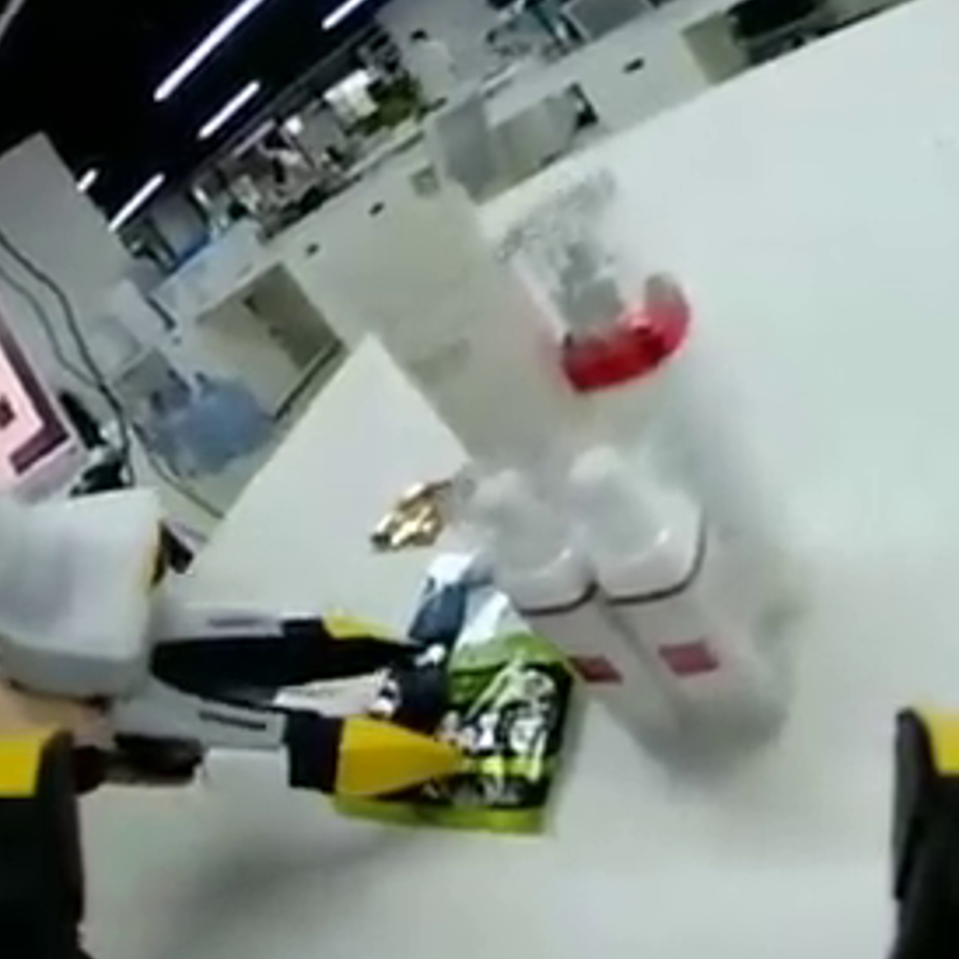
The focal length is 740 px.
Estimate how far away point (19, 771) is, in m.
0.082
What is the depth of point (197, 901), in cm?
28.1
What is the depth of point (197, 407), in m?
3.503
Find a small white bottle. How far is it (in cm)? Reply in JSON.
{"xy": [673, 589], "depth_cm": 18.2}
